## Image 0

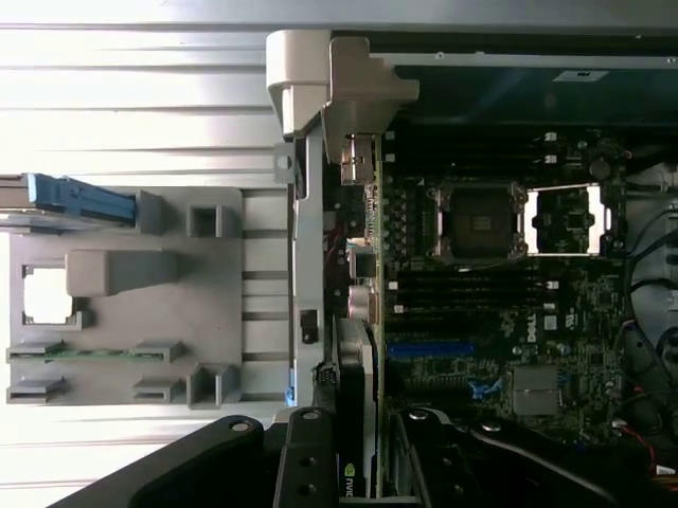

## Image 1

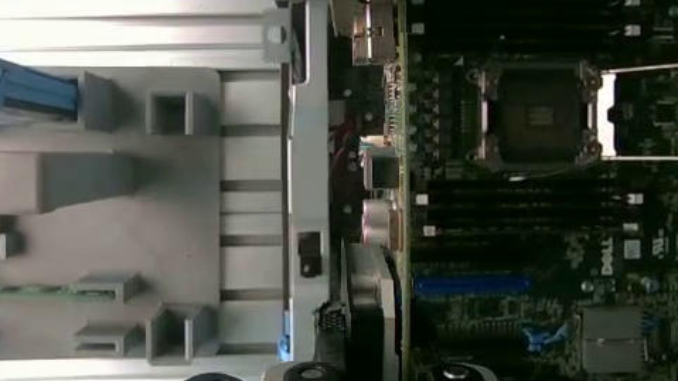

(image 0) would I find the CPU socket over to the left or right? right
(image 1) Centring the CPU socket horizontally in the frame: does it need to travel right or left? left
